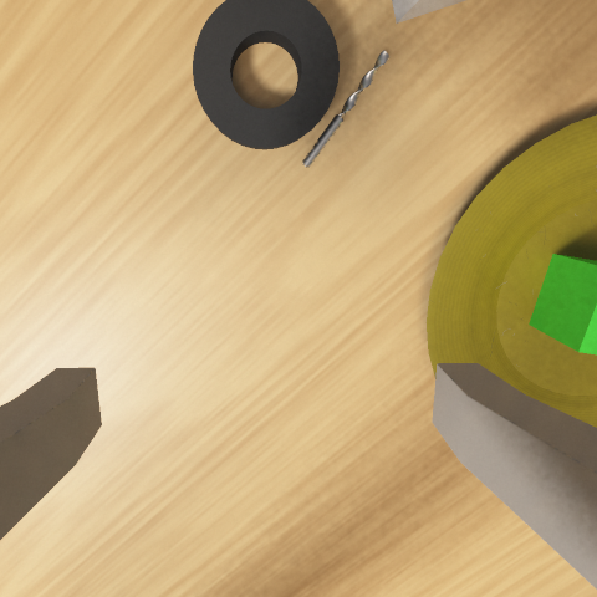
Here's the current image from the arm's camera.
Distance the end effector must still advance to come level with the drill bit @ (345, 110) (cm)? 13.7cm forward.
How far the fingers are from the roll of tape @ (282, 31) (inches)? 6.6in in a straight line.
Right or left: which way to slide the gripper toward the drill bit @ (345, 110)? That's right.
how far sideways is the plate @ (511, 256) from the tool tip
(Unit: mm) Estimate: 131mm right.
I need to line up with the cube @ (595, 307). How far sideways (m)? Just about 0.150m right.
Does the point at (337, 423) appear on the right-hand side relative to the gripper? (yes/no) yes
